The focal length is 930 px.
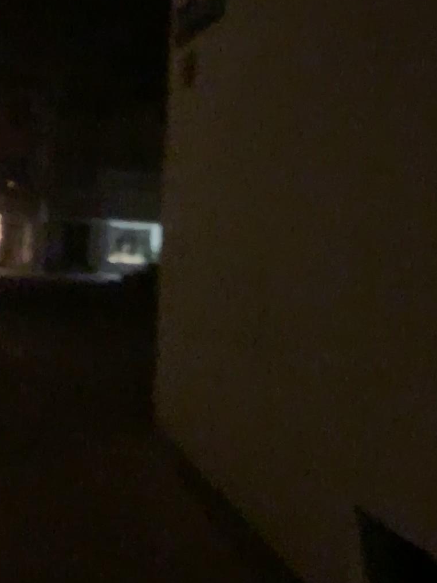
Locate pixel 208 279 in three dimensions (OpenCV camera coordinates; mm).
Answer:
(-52, -63, 4823)

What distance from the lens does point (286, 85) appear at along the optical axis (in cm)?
380

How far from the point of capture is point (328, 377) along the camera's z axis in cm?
323

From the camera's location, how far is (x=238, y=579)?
12.1ft

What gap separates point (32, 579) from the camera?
11.9 feet

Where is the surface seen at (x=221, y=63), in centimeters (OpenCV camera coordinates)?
(1, -111, 470)

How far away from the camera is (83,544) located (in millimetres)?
3999

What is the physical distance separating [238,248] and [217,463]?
1063 mm

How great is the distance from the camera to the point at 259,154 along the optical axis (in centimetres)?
406

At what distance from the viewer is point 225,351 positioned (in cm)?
445

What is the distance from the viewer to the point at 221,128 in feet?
15.2

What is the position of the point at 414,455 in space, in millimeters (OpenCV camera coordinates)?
(560, 465, 2615)

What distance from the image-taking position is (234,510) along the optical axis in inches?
168
